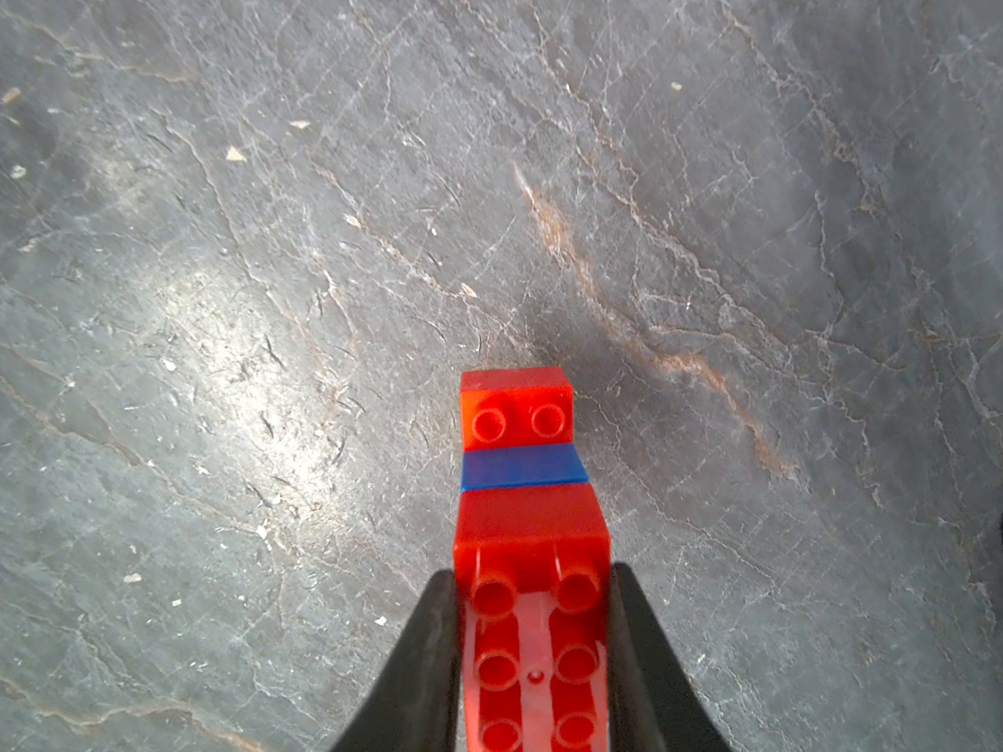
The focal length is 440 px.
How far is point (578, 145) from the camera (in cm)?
16.4
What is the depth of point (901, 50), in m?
0.171
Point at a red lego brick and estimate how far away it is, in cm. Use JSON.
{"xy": [515, 404], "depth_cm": 12.2}
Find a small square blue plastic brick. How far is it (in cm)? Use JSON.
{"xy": [520, 466], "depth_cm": 11.2}
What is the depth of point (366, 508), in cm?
18.8
